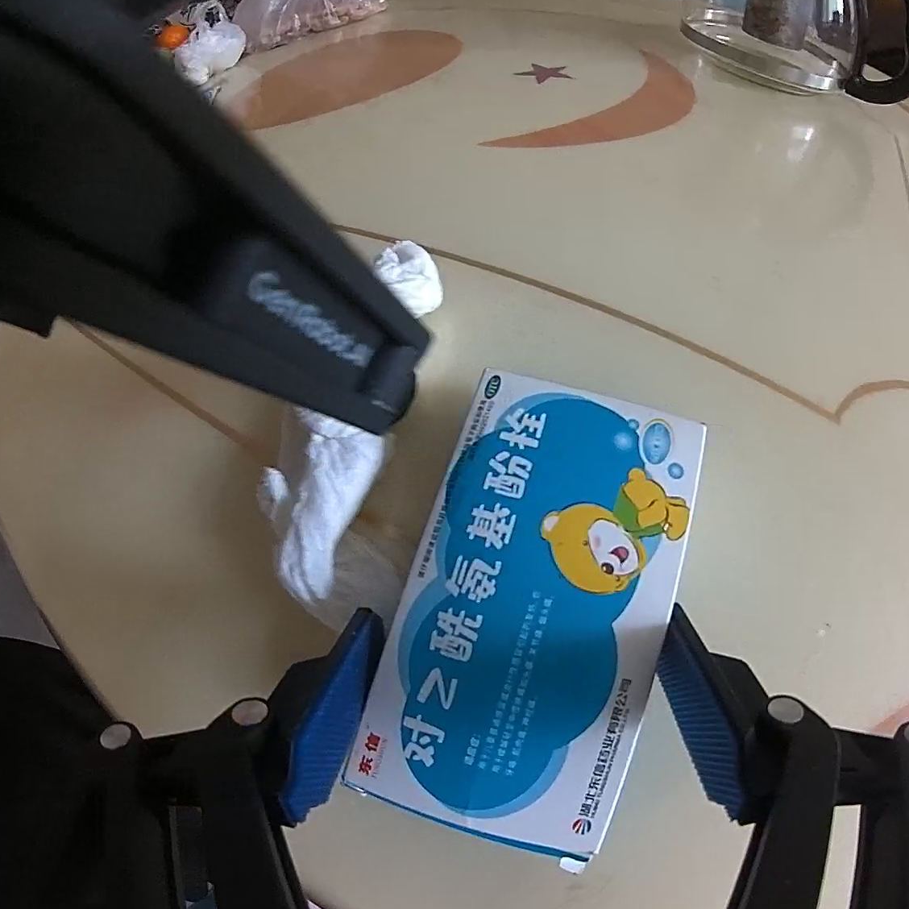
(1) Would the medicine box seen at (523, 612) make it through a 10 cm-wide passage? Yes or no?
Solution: yes
